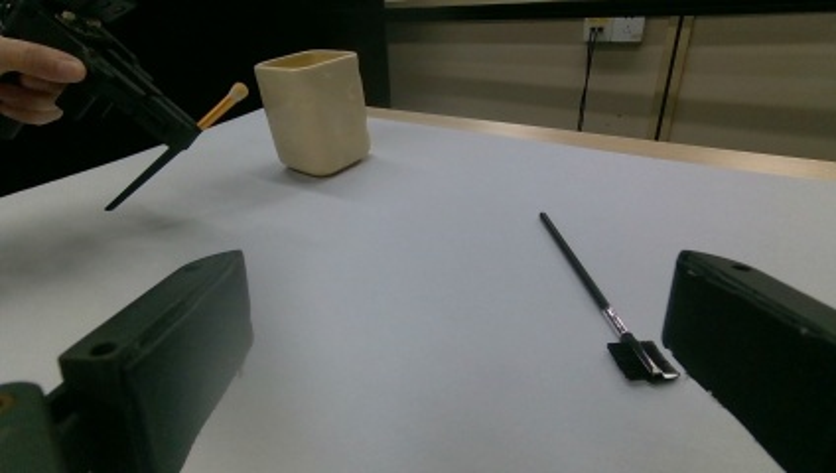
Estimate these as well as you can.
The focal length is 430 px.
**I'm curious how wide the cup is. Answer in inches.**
Somewhere near 3.9 in.

